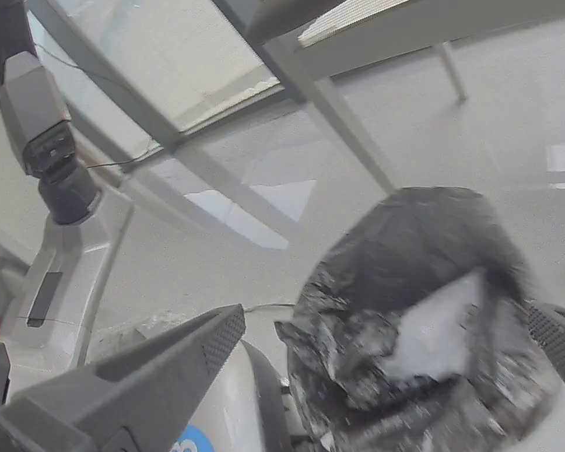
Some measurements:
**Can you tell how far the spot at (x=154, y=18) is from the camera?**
1.269 m

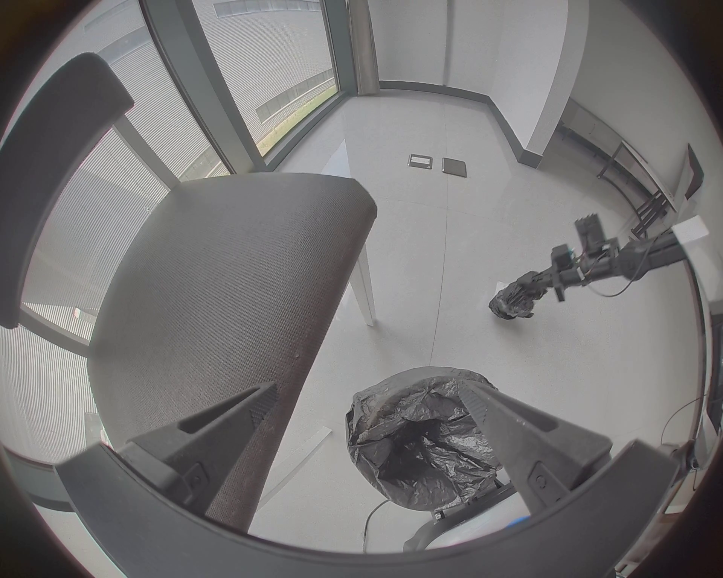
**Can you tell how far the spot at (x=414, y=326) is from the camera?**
0.542 m

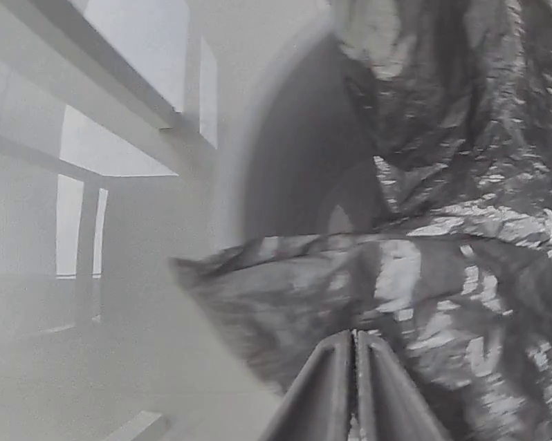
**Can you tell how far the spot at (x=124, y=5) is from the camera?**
0.436 m

